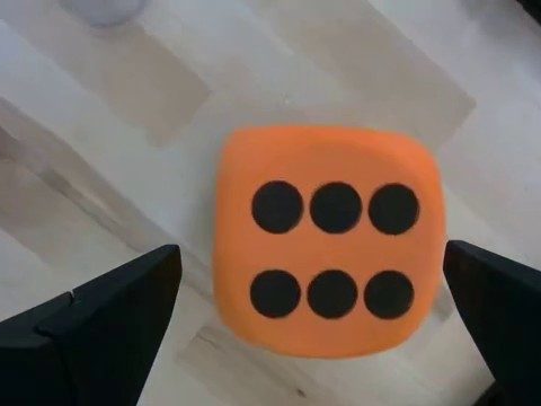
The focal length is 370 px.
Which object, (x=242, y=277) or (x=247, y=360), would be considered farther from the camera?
(x=247, y=360)

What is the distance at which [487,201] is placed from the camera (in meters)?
0.20

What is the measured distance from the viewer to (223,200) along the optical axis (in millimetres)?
121

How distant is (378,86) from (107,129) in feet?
0.47

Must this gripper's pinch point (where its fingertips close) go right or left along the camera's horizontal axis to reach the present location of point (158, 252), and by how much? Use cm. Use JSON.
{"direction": "left", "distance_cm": 4.5}

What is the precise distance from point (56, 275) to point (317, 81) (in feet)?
0.57

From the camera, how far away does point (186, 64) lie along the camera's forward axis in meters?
0.19

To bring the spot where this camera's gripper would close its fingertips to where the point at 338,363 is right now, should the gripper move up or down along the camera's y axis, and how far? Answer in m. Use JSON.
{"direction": "down", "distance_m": 0.073}

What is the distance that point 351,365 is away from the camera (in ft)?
0.68

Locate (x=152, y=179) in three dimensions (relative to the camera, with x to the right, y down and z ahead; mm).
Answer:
(-63, -12, 199)

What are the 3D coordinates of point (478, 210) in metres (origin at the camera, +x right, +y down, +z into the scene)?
(0.114, 0.004, 0.196)

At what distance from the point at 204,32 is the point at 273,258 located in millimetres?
133

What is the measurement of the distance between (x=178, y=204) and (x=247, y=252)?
0.09 m

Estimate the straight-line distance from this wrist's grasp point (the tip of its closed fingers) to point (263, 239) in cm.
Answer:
2.1

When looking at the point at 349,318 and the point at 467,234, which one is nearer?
the point at 349,318

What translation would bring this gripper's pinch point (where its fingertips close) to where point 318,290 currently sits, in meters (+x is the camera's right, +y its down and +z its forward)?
(0.000, 0.011, 0.010)

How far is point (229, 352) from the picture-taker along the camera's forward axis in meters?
0.21

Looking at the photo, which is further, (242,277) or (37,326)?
(242,277)

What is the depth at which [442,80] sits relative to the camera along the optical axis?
0.624ft

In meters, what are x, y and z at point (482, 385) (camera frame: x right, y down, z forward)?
(0.122, 0.105, 0.204)

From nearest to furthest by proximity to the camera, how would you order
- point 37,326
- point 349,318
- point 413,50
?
point 37,326 → point 349,318 → point 413,50

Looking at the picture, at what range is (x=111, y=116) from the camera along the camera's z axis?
7.72 inches

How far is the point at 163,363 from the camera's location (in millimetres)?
208

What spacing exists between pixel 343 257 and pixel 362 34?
0.13 meters

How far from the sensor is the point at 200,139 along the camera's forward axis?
19.6 centimetres

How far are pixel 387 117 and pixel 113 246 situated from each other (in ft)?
0.53

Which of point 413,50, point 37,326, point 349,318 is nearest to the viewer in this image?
point 37,326
